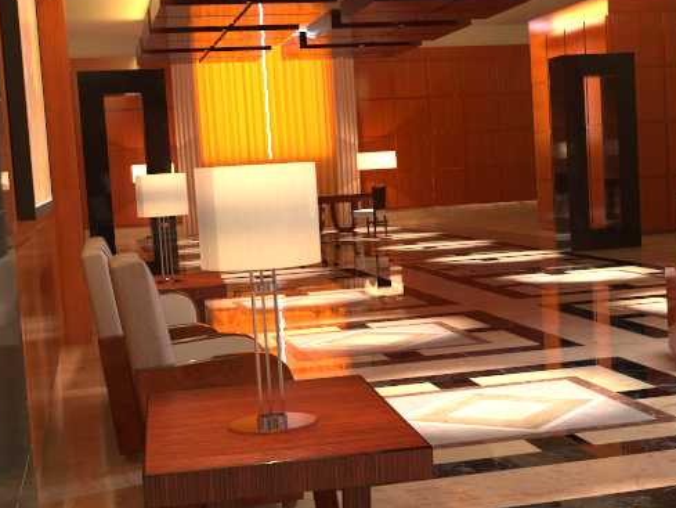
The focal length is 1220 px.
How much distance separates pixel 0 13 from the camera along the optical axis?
4.18 m

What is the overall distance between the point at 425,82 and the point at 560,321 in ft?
59.9

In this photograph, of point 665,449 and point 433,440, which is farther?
point 433,440

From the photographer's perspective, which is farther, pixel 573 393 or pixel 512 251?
pixel 512 251

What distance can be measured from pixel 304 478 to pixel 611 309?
6.99m

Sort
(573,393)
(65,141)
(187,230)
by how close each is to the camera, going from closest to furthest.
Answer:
(573,393), (65,141), (187,230)

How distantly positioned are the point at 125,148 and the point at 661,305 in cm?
1772

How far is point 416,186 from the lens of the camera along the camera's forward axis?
26997 mm

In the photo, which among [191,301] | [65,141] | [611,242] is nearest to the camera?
[191,301]

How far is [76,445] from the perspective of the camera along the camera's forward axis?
5.94m

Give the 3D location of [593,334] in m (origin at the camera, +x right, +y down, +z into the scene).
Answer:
(1.77, 0.56, 8.39)

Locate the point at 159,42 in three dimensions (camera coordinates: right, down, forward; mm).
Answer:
(-2694, -3207, 18917)

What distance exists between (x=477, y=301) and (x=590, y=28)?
8563 millimetres

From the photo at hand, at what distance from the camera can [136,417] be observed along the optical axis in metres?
5.44

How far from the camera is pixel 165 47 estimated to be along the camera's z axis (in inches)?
778

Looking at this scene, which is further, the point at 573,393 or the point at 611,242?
the point at 611,242

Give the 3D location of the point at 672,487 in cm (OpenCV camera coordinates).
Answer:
(124, 87, 446)

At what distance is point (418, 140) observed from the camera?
88.4 ft

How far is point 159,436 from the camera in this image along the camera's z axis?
344cm

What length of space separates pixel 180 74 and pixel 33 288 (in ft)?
70.0

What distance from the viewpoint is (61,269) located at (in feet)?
31.4

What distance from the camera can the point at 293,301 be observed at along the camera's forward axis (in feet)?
38.7

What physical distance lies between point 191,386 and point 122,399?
113cm
